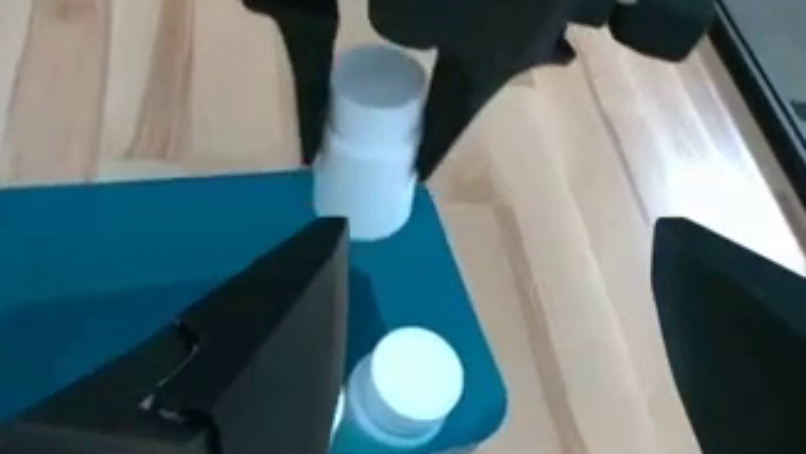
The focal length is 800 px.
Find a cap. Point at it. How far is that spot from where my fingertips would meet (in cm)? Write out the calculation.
Where the fingertips would meet: pixel (523, 263), depth ≈ 10.9 cm
Cap: pixel (378, 87), depth ≈ 27.9 cm
Ahead = object depth - fingertip depth = 27.9 - 10.9 = 17.0 cm
Right of the fingertips ≈ -3.4 cm
Down from the fingertips ≈ -3.2 cm
Distance = sqrt(ahead^2 + right^2 + down^2) = sqrt(17.0^2 + (-3.4)^2 + (-3.2)^2) = 17.6 cm
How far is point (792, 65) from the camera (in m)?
2.44
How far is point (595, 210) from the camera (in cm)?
48.1
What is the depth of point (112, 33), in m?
0.44
